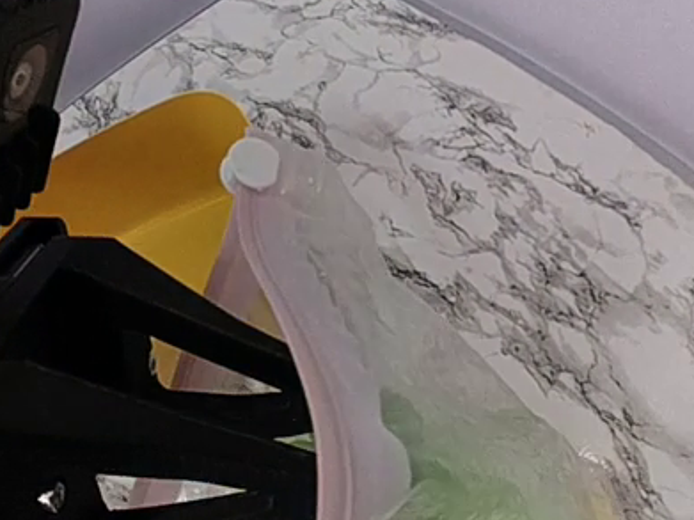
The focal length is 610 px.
<question>Does the spot at (515, 52) sit beyond the 100 centimetres mark from the camera? Reply YES or NO.</question>
<answer>NO</answer>
<question>Depth of the spot at (105, 231) from the viewer? A rough figure will do.</question>
<answer>54 centimetres</answer>
<question>How far is the spot at (181, 295) from me, looking through this camera? A rough figure will do.</question>
<answer>15 centimetres</answer>
